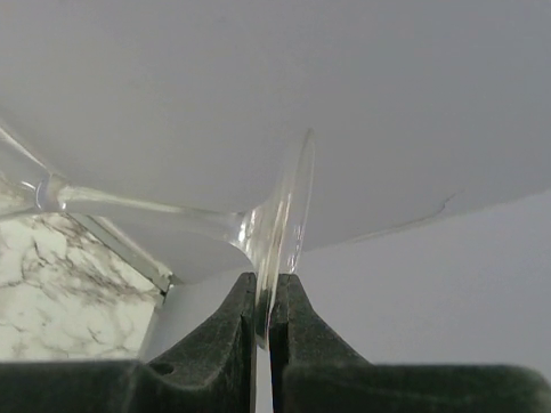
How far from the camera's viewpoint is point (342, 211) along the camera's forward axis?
539 mm

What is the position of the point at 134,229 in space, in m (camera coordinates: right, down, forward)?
(-0.189, 0.032, 0.605)

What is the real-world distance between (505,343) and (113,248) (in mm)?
466

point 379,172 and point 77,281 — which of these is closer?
point 379,172

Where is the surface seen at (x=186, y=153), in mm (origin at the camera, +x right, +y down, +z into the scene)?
(-98, -58, 502)

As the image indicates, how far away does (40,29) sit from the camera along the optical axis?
415mm

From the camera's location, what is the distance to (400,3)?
35.9cm

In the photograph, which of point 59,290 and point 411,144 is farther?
point 59,290

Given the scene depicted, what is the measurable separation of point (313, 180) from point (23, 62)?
1.029 ft

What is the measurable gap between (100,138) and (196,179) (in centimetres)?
11.3

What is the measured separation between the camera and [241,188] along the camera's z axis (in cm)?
53.1

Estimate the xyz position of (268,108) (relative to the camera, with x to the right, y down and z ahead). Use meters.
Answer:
(-0.007, -0.096, 0.447)

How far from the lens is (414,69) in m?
0.40

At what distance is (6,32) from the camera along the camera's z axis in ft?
1.39

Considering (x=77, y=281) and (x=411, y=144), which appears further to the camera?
(x=77, y=281)

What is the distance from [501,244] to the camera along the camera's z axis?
46.2 cm

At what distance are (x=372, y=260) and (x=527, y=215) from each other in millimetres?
176

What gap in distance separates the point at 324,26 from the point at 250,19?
6.3 centimetres

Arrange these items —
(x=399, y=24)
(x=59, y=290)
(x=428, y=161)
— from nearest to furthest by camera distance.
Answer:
(x=399, y=24) < (x=428, y=161) < (x=59, y=290)

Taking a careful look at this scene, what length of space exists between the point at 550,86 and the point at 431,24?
12.5cm

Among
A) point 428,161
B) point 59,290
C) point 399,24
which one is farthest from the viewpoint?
point 59,290

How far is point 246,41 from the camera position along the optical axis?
39.9cm

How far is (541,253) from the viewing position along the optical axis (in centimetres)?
43.4
